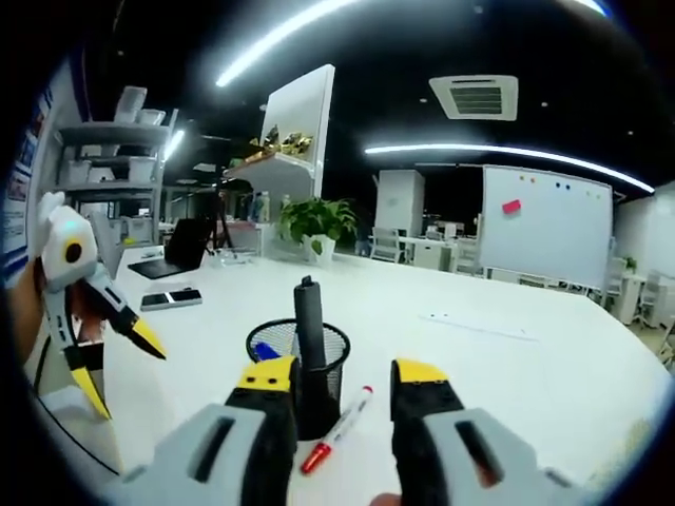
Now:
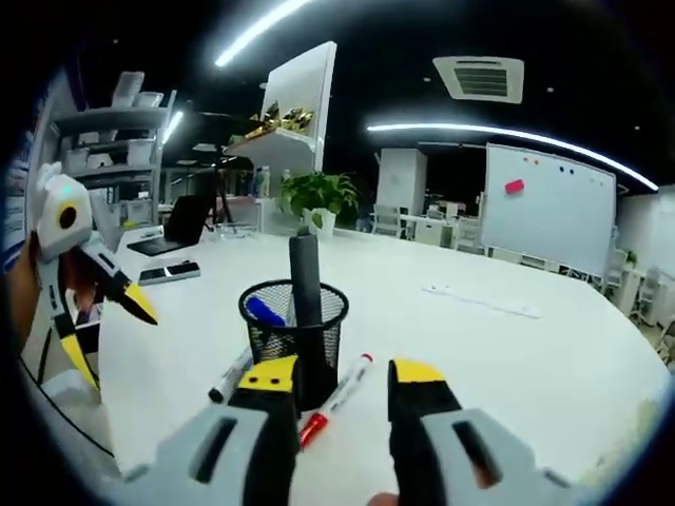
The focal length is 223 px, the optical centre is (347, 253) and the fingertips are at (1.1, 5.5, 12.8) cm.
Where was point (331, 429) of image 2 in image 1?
[335, 456]
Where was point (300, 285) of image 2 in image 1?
[304, 331]
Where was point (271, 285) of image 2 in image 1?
[275, 324]
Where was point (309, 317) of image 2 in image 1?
[313, 360]
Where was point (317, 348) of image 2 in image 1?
[322, 386]
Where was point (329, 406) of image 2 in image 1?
[333, 436]
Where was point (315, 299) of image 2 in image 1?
[319, 344]
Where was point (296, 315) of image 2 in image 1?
[301, 357]
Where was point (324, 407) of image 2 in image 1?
[328, 437]
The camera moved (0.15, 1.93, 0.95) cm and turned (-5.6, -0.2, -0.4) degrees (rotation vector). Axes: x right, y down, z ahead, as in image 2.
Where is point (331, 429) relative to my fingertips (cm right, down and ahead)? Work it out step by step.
Same point in image 1: (335, 456)
Lens distortion: too large to triangulate
Depth: about 14.2 cm
Right of the camera: about -1.3 cm
Down from the camera: about 14.6 cm
From the fingertips = (right, down, depth) - fingertips = (-1.3, 14.6, 14.2) - (1.1, 5.5, 12.8) = (-2.4, 9.1, 1.4) cm
Between the fingers? no
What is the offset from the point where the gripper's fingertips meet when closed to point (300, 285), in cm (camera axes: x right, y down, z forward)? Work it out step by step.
Same point in image 1: (304, 331)
Lens distortion: too large to triangulate
Depth: about 14.9 cm
Right of the camera = (x - centre x) * depth / focal length = (300 - 347) * 14.9 / 223 = -3.1 cm
Down from the camera = (y - centre y) * depth / focal length = (285 - 253) * 14.9 / 223 = 2.1 cm
From the fingertips = (right, down, depth) - fingertips = (-3.1, 2.1, 14.9) - (1.1, 5.5, 12.8) = (-4.2, -3.4, 2.1) cm
Between the fingers? no
